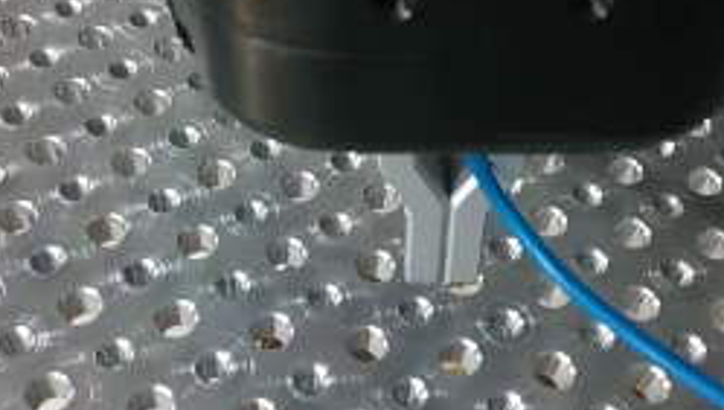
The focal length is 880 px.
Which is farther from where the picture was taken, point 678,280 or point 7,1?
point 7,1

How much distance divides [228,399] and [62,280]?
46 mm

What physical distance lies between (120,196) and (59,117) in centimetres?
2.9

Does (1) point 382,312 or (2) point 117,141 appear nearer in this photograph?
(1) point 382,312

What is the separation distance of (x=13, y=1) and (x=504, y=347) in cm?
16.0

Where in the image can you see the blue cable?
[623, 327]

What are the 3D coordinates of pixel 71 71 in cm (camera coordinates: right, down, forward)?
(-7.4, -3.4, 22.8)

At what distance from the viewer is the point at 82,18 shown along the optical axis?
24.0cm

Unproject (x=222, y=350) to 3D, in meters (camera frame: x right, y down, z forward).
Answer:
(-0.029, 0.030, 0.183)

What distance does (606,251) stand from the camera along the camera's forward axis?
0.680 ft

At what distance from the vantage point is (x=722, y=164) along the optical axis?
0.228 meters

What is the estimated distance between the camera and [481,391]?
18.2 cm

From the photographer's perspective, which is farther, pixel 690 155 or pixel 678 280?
pixel 690 155

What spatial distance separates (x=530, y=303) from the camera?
0.196m

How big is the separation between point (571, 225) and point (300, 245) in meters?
0.065

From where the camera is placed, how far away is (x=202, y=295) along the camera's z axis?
0.191 meters

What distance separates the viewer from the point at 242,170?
8.39 inches

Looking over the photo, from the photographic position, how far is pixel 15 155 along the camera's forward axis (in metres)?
0.210
